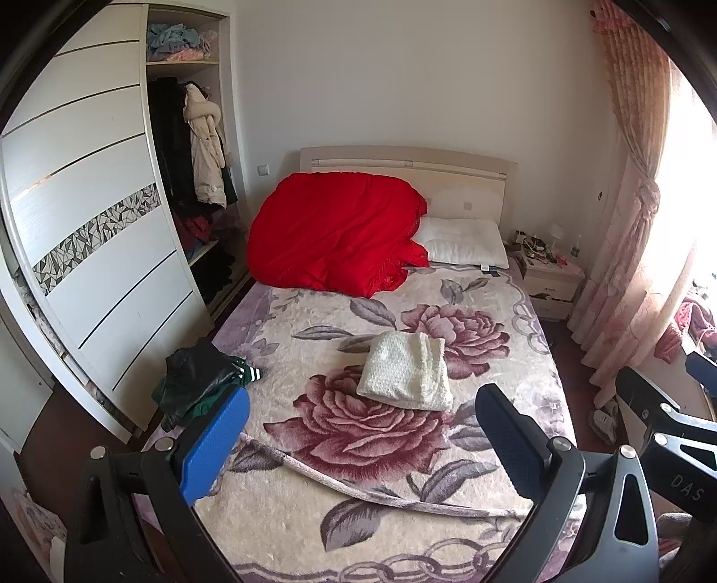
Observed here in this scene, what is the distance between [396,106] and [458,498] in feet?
6.040

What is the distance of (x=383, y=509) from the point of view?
514mm

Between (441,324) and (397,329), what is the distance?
0.177 metres

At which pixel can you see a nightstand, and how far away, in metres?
(550, 278), 1.316 metres

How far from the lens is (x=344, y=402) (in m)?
0.774

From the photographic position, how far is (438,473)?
0.582m

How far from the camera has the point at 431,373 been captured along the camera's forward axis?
0.741 metres

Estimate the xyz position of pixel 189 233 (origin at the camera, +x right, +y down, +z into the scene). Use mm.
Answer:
(-1181, -475, 1570)

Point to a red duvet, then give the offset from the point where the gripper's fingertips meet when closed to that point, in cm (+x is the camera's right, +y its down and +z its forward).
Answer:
[336,233], offset (-10.8, -34.6, 107.4)

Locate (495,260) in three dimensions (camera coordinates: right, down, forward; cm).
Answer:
(70.3, -22.1, 128.6)

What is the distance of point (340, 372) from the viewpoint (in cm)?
86.6

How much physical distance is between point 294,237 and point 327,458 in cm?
97.3

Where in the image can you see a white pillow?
(465, 242)

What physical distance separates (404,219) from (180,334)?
147.4cm

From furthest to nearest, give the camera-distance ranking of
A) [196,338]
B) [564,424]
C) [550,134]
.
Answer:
[196,338], [550,134], [564,424]

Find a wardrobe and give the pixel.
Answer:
(90, 224)

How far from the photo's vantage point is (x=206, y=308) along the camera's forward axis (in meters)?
1.627

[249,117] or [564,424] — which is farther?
[249,117]

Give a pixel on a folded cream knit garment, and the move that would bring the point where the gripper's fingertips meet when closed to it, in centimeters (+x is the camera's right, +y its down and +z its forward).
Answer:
[405, 375], offset (12.9, 17.3, 62.5)

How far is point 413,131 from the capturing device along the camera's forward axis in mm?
1377

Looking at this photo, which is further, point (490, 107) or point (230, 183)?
point (230, 183)

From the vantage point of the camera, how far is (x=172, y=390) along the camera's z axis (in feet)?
2.228
